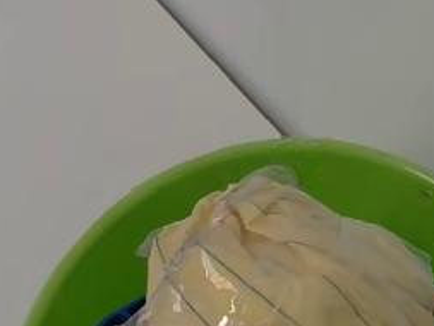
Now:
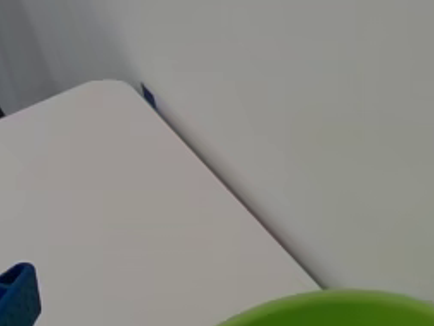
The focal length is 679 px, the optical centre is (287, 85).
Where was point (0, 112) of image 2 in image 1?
out of view
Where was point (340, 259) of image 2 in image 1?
[301, 108]
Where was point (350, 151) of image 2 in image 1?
out of view
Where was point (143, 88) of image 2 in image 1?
out of view
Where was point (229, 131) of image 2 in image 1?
out of view
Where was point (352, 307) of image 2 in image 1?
[305, 157]
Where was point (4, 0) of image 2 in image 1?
out of view
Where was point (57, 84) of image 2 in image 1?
out of view
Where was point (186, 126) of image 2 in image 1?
out of view
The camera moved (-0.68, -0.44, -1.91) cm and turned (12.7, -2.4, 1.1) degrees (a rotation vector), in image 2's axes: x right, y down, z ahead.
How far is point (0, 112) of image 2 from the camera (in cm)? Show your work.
Match in image 1: out of view, so can't triangulate
Depth ≈ 190.7 cm
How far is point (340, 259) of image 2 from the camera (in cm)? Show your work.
Match in image 1: (301, 108)
Lens distortion: small
Without the rotation = (301, 108) rotated by (-12.7, 2.4, -1.1) degrees = (332, 262)
Disparity in x = 332 - 340 = -8 px, too small to triangulate
Depth ≈ 48.4 cm
